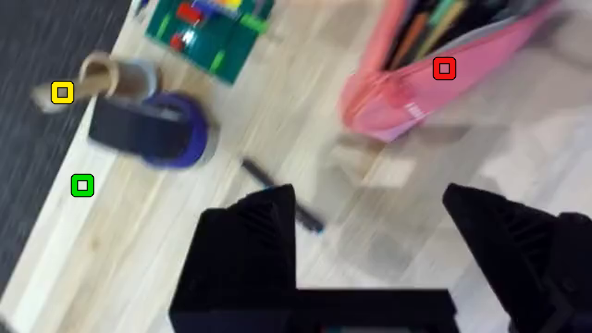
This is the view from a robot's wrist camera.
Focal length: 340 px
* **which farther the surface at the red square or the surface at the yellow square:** surface at the yellow square
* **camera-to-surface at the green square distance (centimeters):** 52
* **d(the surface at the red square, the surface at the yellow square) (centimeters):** 41
